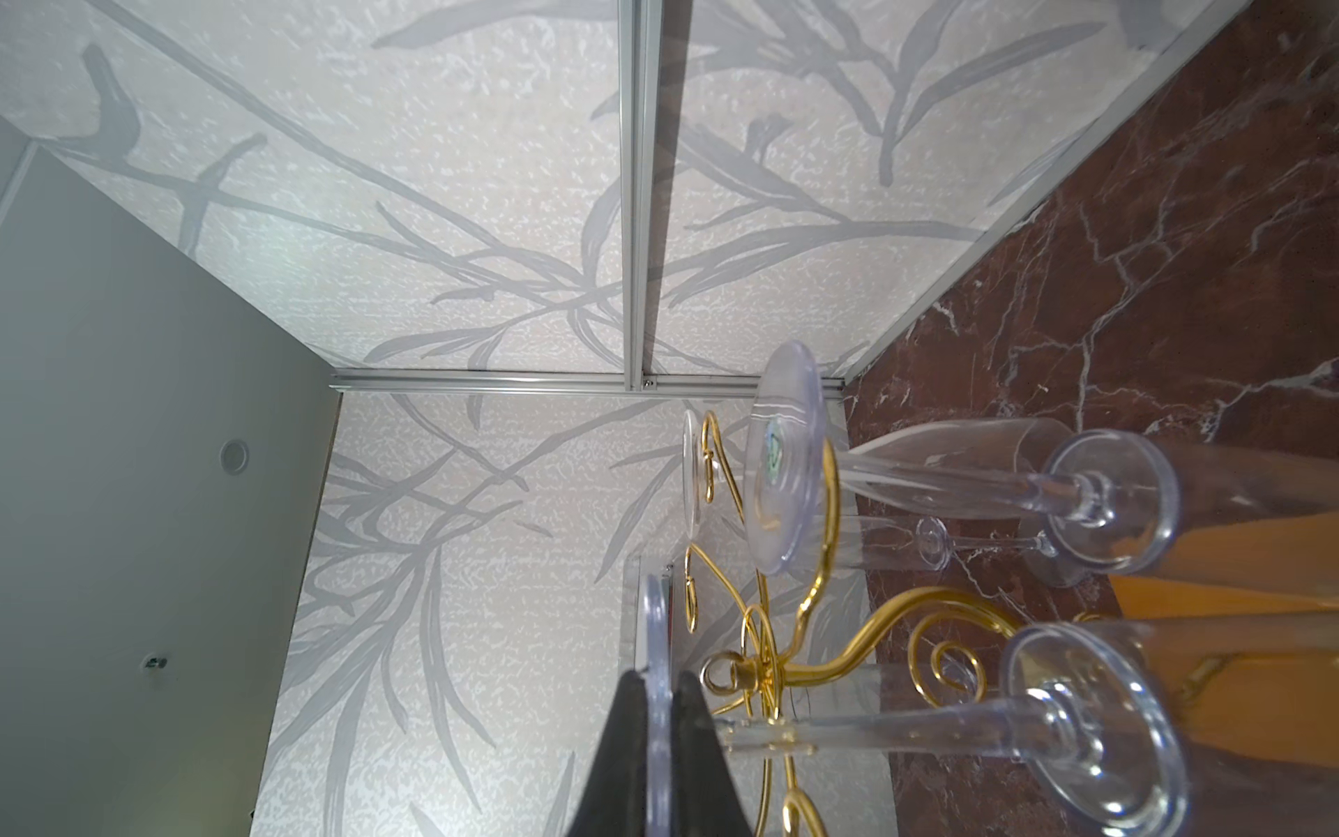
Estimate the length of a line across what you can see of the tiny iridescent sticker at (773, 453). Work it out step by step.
Real size ≈ 2.1 cm
Edge pixels: (773, 417), (773, 484)
Size in pixels = 484 − 417 = 67 px
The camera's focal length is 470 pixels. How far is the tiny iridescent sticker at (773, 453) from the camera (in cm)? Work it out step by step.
Depth = focal length × real size ÷ size in pixels = 470 × 2.1 ÷ 67 = 14.7 cm
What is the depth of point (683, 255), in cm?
58.8
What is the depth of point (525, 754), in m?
0.731
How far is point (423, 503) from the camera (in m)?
0.836
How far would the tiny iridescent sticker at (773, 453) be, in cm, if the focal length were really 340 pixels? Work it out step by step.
Depth = focal length × real size ÷ size in pixels = 340 × 2.1 ÷ 67 = 10.7 cm
